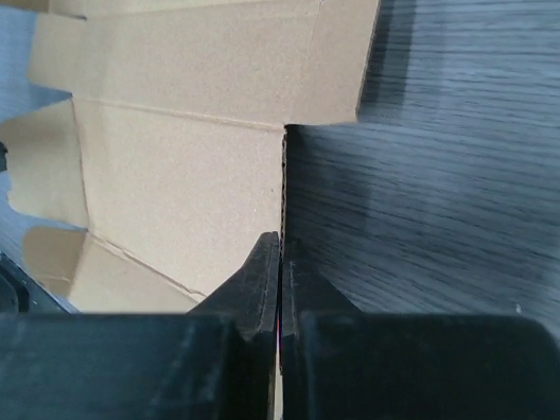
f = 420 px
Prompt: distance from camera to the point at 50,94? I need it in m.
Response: About 0.303 meters from the camera.

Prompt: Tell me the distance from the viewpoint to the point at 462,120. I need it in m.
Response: Its depth is about 0.121 meters.

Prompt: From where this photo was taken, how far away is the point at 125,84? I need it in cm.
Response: Roughly 22.7 centimeters.

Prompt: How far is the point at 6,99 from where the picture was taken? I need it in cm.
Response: Looks like 36.3 centimeters.

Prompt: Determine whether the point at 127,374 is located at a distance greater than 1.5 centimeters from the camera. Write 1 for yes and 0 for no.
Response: 1

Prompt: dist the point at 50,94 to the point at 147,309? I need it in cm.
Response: 18.2 centimeters or so.

